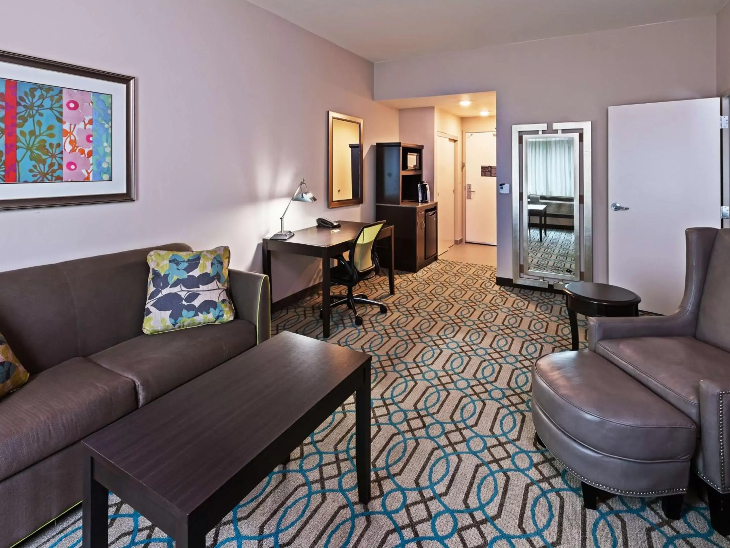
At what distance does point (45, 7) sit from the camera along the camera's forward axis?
2.29 m

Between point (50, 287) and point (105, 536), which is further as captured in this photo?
point (50, 287)

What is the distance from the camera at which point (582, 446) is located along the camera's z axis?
64.9 inches

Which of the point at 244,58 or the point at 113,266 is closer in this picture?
the point at 113,266

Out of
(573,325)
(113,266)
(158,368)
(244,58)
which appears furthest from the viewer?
(244,58)

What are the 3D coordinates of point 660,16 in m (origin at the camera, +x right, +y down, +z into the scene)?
(2.59, -2.25, 3.81)

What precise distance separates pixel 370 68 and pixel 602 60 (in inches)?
101

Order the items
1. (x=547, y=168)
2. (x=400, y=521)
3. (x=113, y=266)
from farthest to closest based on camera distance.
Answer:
1. (x=547, y=168)
2. (x=113, y=266)
3. (x=400, y=521)

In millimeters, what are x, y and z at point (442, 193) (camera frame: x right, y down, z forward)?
(1196, -1232, 6684)

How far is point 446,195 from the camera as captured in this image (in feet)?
22.6

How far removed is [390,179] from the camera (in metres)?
5.64

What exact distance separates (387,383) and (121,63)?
101 inches

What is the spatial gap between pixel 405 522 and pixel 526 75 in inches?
177

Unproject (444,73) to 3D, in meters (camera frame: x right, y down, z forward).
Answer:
(0.92, -2.31, 5.03)

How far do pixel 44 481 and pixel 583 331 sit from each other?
358 cm

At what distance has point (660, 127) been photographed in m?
3.86

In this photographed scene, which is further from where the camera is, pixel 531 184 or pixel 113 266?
pixel 531 184

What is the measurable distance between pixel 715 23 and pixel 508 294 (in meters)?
2.98

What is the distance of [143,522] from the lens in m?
1.66

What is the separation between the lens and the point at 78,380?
1858 millimetres

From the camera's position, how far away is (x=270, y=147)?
391 centimetres

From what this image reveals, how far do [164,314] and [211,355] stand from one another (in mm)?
403

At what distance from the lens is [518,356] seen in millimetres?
3136
